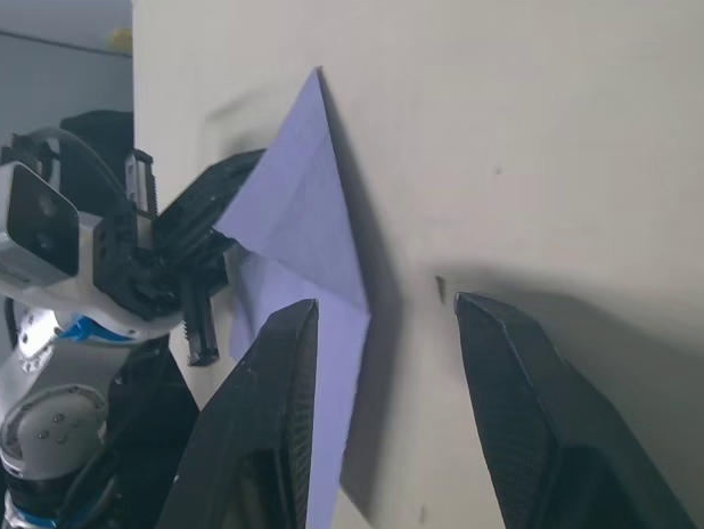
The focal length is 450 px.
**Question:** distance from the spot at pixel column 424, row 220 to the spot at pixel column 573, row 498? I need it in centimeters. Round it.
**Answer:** 7

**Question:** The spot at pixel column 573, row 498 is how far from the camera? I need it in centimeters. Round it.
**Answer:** 6

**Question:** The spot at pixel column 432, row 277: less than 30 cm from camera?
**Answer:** yes

